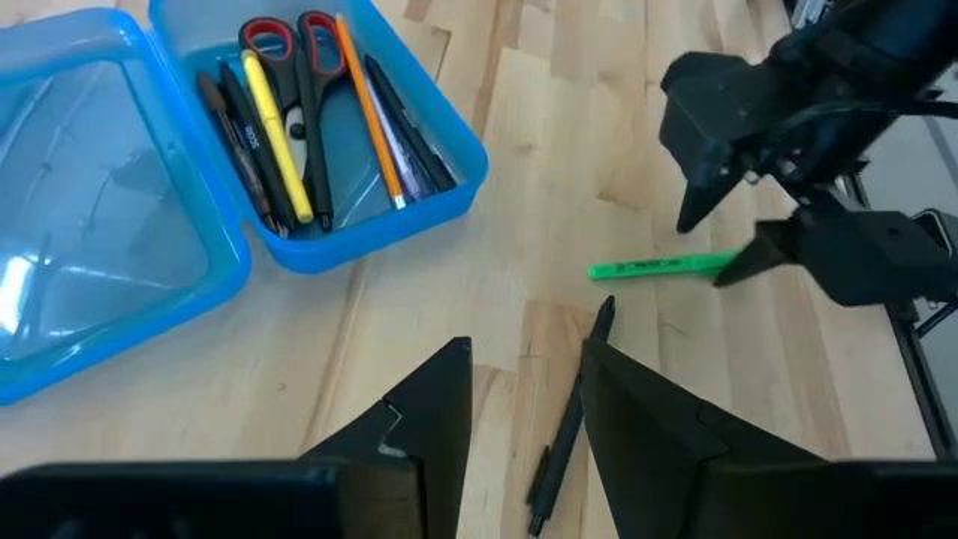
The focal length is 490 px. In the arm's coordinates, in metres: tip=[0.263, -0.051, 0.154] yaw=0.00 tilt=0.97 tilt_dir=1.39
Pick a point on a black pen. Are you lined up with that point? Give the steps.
Black pen: at (566, 427)
Going straight down, the gripper lands at: (426, 486)
Offset right in the picture ≈ 0.072 m
Offset up in the picture ≈ 0.032 m
Picture right, in the arm's axes = (cos(yaw), sin(yaw)) = (cos(0.00), sin(0.00)) = (1.000, 0.000)
Picture up, in the arm's axes = (-sin(yaw), cos(yaw)) = (0.000, 1.000)
Move = offset right × picture right + offset up × picture up = 0.072 × (1.000, 0.000) + 0.032 × (0.000, 1.000) = (0.072, 0.032) m
New position = tip + move = (0.263, -0.051) + (0.072, 0.032) = (0.335, -0.019) m
Distance to move = √(0.072² + 0.032²) = 0.079 m
Lined up (within 0.02 m)? 0.079 ≥ 0.02, so no
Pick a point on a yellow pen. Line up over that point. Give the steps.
Yellow pen: at (274, 132)
Going straight down, the gripper lands at: (426, 486)
Offset right in the picture ≈ -0.112 m
Offset up in the picture ≈ 0.196 m
Picture right, in the arm's axes = (cos(yaw), sin(yaw)) = (cos(0.00), sin(0.00)) = (1.000, 0.000)
Picture up, in the arm's axes = (-sin(yaw), cos(yaw)) = (0.000, 1.000)
Move = offset right × picture right + offset up × picture up = -0.112 × (1.000, 0.000) + 0.196 × (0.000, 1.000) = (-0.112, 0.196) m
New position = tip + move = (0.263, -0.051) + (-0.112, 0.196) = (0.151, 0.145) m
Distance to move = √((-0.112)² + 0.196²) = 0.226 m
Lined up to begin with (within 0.02 m)? 0.226 ≥ 0.02, so no
